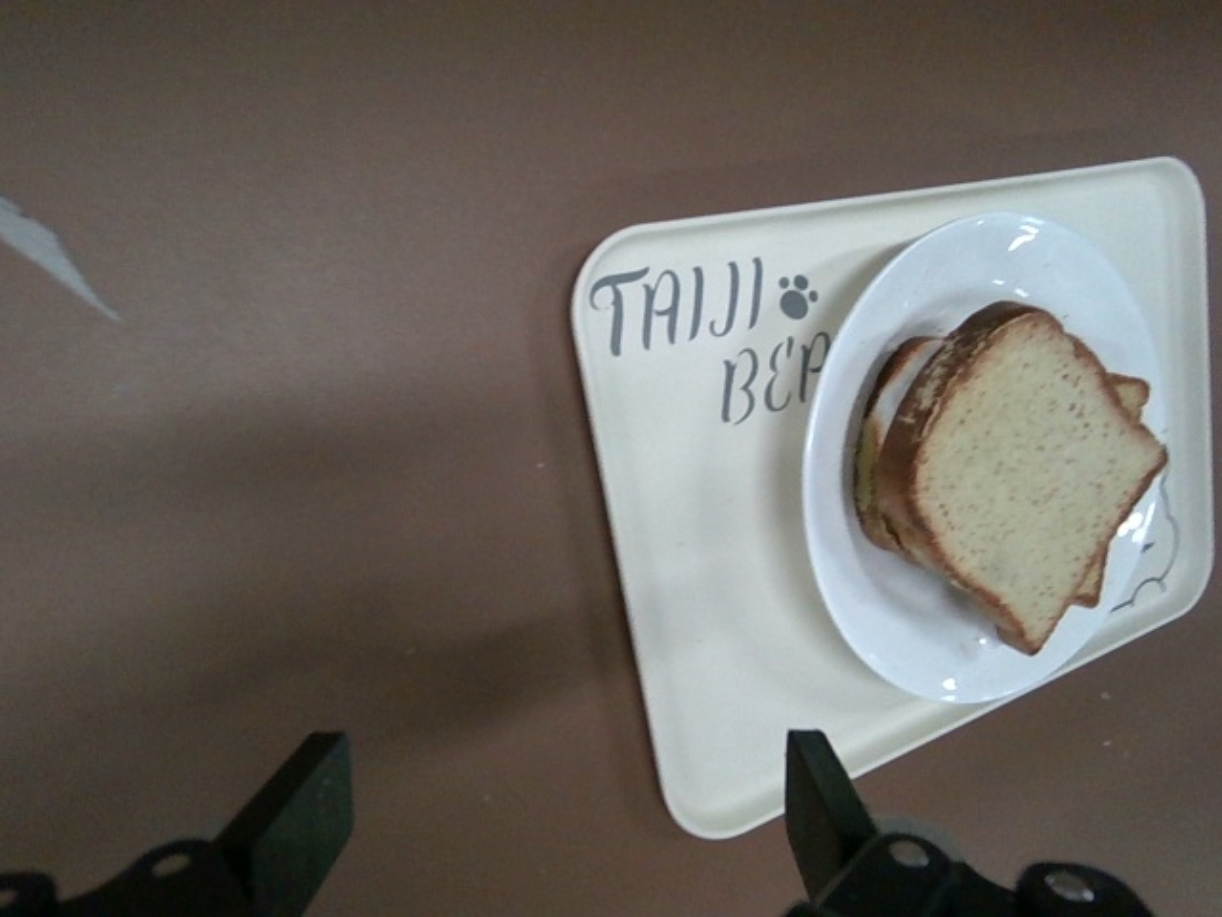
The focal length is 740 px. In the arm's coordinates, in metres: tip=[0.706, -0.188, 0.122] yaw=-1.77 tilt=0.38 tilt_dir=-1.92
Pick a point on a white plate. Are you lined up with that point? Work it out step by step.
White plate: at (913, 629)
Going straight down, the gripper lands at: (467, 590)
Error right in the picture ~ 0.213 m
Error up in the picture ~ -0.048 m
Picture right, in the arm's axes = (cos(yaw), sin(yaw)) = (cos(-1.77), sin(-1.77)) = (-0.198, -0.980)
Picture up, in the arm's axes = (-sin(yaw), cos(yaw)) = (0.980, -0.198)
Move = error right * picture right + error up * picture up = 0.213 * (-0.198, -0.980) + (-0.048) * (0.980, -0.198) = (-0.089, -0.199) m
Goal = tip + move = (0.706, -0.188) + (-0.089, -0.199) = (0.617, -0.387) m
Distance to move = sqrt((-0.089)**2 + (-0.199)**2) = 0.218 m
Lined up (within 0.02 m)? 0.218 >= 0.02, so no
